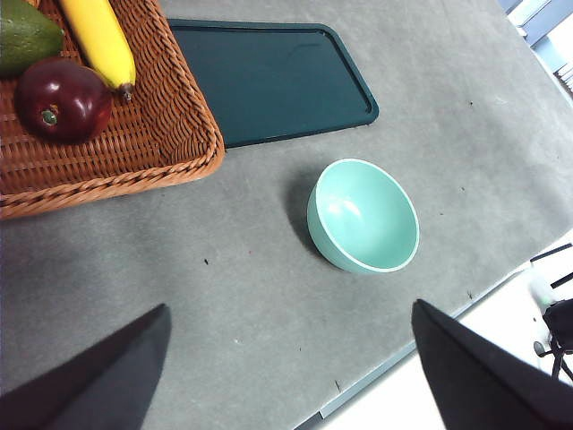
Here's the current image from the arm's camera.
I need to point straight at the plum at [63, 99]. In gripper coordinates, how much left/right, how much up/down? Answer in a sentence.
The sideways and vertical offset from the gripper's axis to the plum at [63, 99] is 16.4 cm to the left and 4.6 cm up.

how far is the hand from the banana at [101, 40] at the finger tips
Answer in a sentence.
The gap from the gripper tips to the banana at [101, 40] is around 32.3 cm.

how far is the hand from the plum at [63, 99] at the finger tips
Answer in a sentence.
The gap from the gripper tips to the plum at [63, 99] is around 25.8 cm.

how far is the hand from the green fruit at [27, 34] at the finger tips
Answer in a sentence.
The gap from the gripper tips to the green fruit at [27, 34] is around 31.8 cm.

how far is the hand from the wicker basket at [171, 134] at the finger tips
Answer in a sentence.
The gap from the gripper tips to the wicker basket at [171, 134] is around 28.0 cm.

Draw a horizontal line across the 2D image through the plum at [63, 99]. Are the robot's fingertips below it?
Yes.

